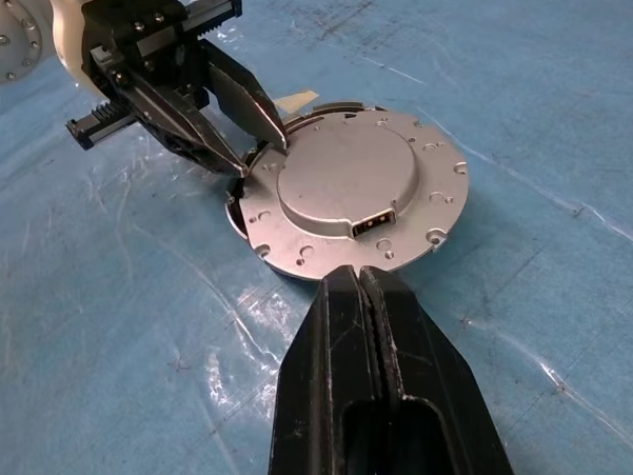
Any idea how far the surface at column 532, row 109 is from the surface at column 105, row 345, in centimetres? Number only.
25.8
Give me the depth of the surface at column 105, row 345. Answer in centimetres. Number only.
21.9
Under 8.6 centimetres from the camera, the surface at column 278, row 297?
No
